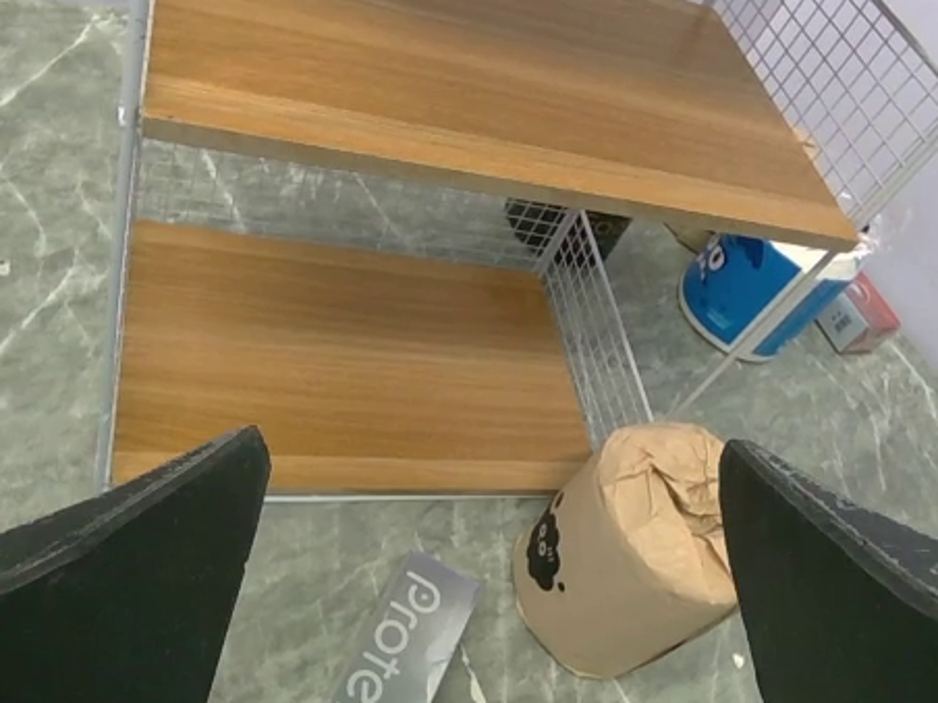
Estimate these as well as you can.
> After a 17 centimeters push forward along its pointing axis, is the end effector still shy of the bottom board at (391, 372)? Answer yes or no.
Yes
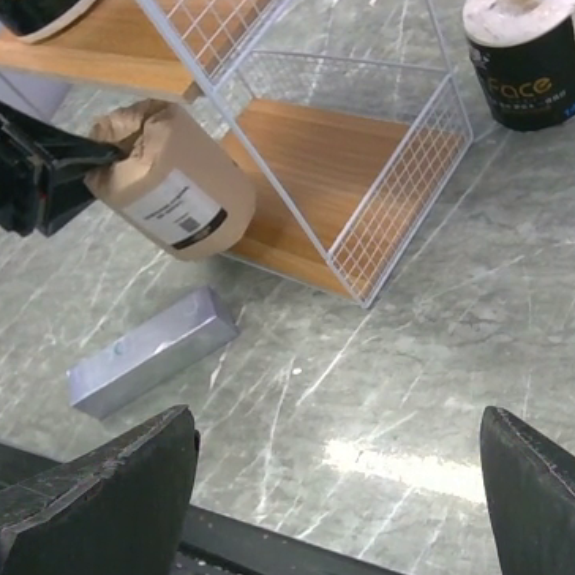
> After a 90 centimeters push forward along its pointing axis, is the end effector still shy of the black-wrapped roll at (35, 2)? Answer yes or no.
No
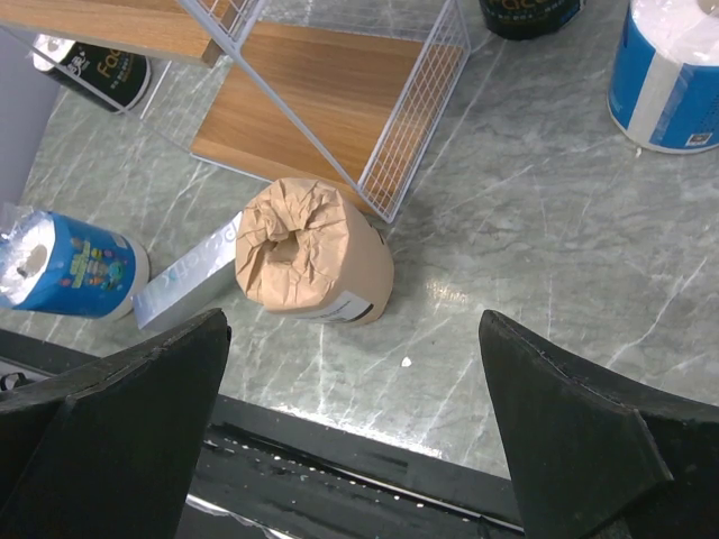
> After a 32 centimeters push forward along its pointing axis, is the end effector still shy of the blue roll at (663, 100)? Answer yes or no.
No
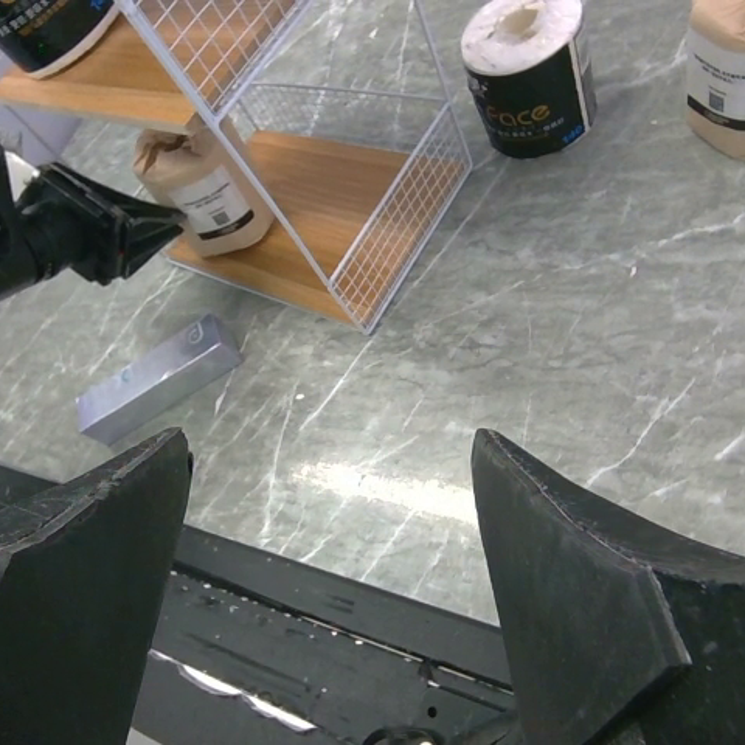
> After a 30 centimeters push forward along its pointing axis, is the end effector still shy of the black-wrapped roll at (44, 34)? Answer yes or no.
Yes
